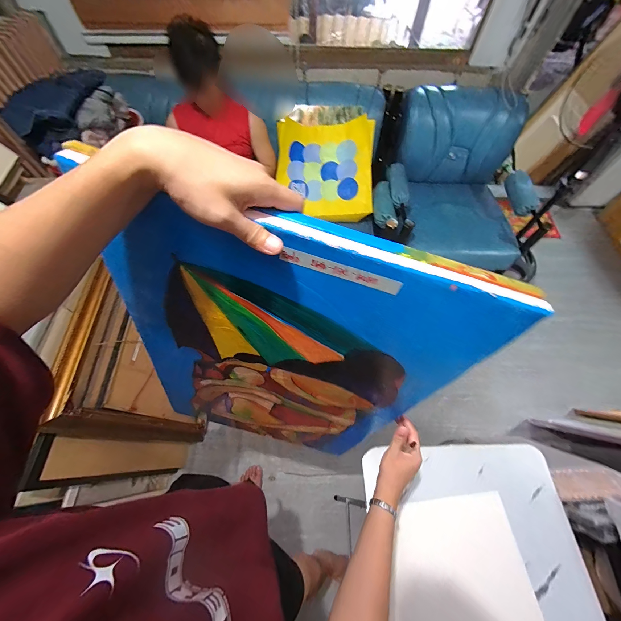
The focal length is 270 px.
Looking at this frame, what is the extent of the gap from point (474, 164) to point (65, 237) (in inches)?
70.93

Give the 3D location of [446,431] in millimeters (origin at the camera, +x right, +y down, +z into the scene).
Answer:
(693, 617, 1383)

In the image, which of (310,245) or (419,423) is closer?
(310,245)

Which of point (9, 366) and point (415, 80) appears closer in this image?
point (9, 366)

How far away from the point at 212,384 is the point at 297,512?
0.966 m

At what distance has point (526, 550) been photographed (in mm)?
645

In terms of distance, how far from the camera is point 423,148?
1423 millimetres

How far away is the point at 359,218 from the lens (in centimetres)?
141.9

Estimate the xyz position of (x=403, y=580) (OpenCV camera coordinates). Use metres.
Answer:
(0.213, 0.619, 0.622)

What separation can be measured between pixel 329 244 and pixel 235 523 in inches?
19.04

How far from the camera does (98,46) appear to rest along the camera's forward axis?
130.3cm

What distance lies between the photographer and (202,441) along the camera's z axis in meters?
1.282

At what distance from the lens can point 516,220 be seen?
2025 millimetres

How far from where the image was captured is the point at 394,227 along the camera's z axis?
50.16 inches

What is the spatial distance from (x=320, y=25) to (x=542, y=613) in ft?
8.698

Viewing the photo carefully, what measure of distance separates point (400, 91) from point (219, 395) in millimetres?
1671

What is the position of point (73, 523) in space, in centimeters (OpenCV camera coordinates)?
(-18.5, 16.6, 21.2)

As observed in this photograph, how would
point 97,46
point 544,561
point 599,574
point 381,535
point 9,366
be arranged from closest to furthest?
point 9,366
point 381,535
point 544,561
point 599,574
point 97,46

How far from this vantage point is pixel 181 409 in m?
0.683

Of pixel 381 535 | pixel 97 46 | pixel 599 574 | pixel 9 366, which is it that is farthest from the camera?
pixel 97 46

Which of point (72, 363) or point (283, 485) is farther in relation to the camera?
point (283, 485)

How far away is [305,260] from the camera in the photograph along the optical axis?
0.919 feet

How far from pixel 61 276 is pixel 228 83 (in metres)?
1.689
